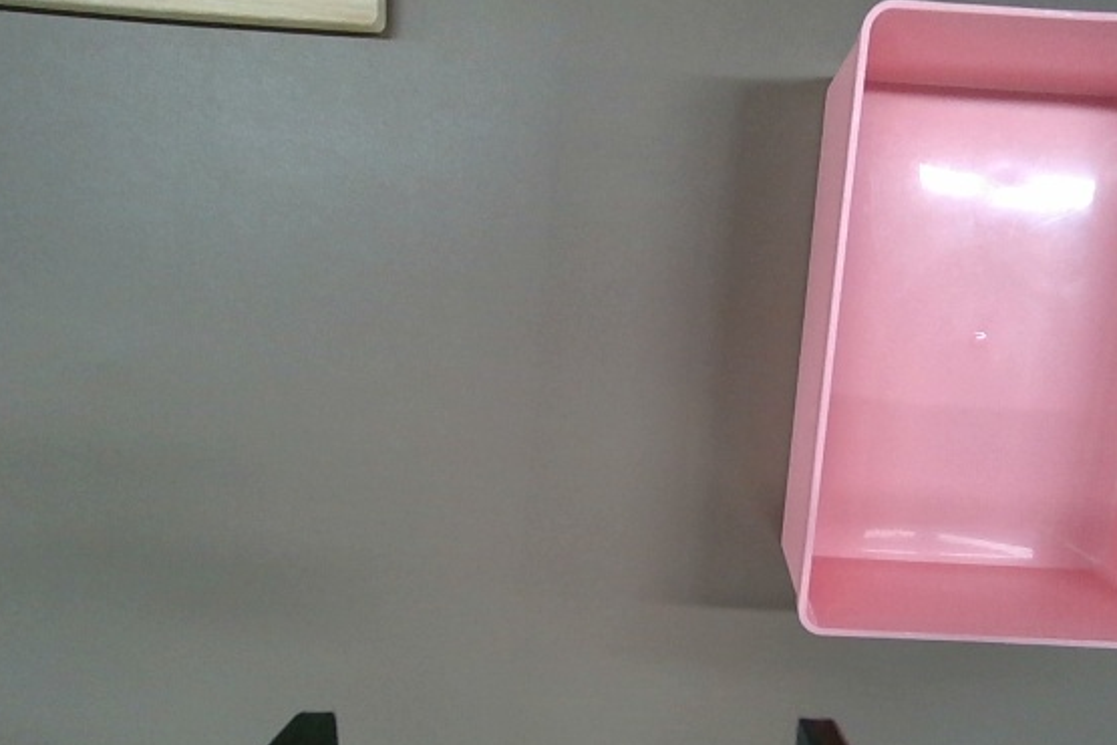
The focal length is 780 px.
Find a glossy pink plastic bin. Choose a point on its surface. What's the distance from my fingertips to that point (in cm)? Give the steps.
Where the fingertips would meet: pixel (575, 733), depth ≈ 16.4 cm
Glossy pink plastic bin: pixel (1031, 431), depth ≈ 51.0 cm
Ahead = object depth - fingertip depth = 51.0 - 16.4 = 34.6 cm
Right of the fingertips ≈ 27.7 cm
Down from the fingertips ≈ -7.2 cm
Straight-line distance = sqrt(ahead^2 + right^2 + down^2) = sqrt(34.6^2 + 27.7^2 + (-7.2)^2) = 44.9 cm
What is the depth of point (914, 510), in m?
0.52
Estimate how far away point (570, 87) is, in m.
0.47
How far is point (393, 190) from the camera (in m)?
0.48
